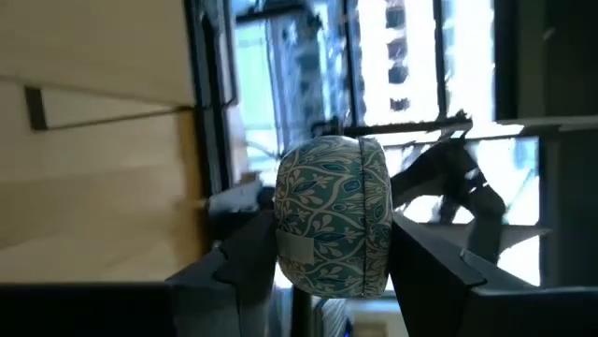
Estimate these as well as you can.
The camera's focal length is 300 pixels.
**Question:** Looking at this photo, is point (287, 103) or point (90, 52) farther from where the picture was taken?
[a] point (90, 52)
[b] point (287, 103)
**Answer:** b

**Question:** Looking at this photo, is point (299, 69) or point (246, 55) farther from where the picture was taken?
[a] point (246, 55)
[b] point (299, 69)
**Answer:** b

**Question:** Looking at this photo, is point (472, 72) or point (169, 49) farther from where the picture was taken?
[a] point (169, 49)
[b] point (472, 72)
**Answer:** b

